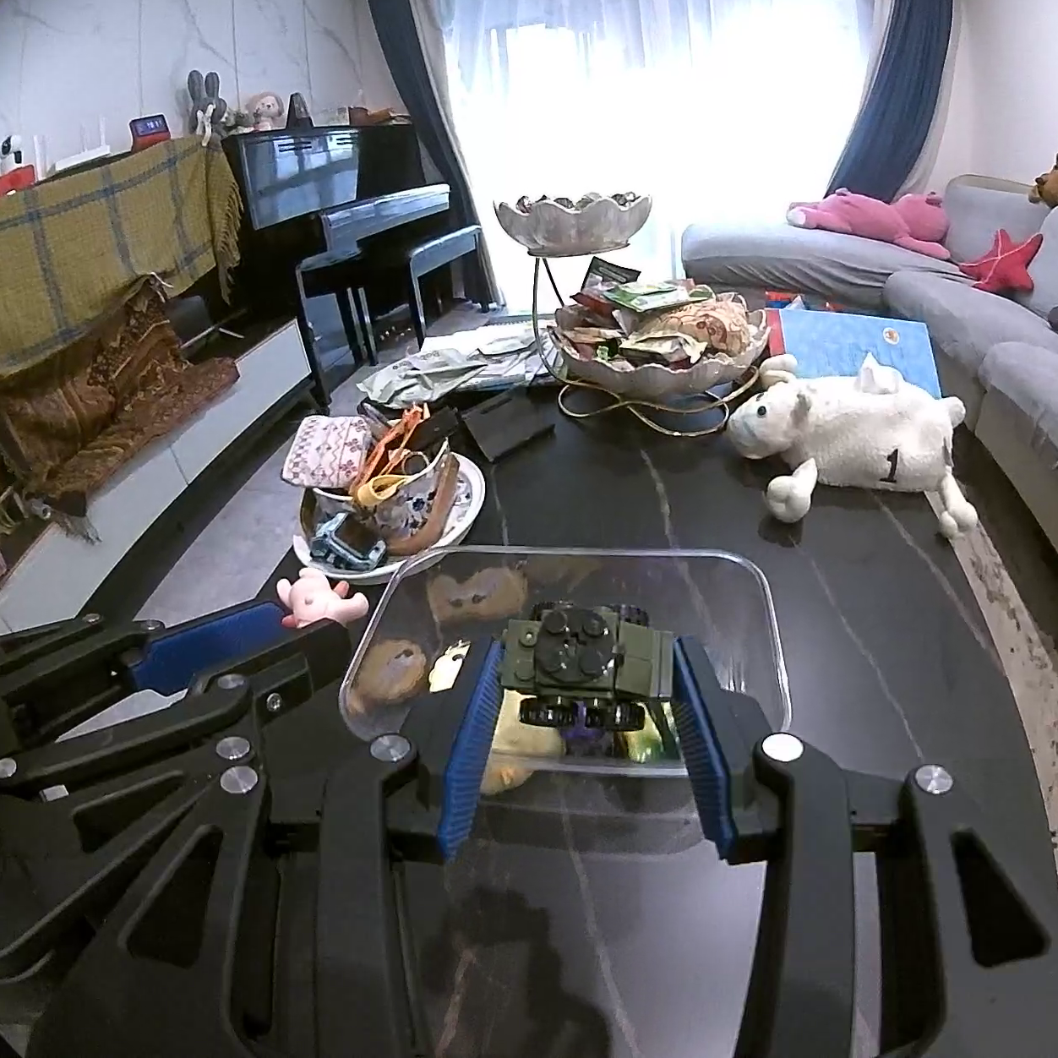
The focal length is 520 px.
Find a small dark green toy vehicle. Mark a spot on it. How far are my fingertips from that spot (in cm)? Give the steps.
Where the fingertips would meet: at (589, 653), depth: about 12.9 cm
Small dark green toy vehicle: at (583, 667), depth: about 9.9 cm
Ahead = object depth - fingertip depth = 9.9 - 12.9 = -3.0 cm
Right of the fingertips: about -0.1 cm
Down from the fingertips: about -0.6 cm
Total distance = sqrt(ahead^2 + right^2 + down^2) = sqrt((-3.0)^2 + (-0.1)^2 + (-0.6)^2) = 3.1 cm
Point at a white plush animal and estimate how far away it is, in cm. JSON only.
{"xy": [875, 430], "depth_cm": 47.8}
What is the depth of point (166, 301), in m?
1.105
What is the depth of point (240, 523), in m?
1.256
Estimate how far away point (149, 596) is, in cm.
102.9
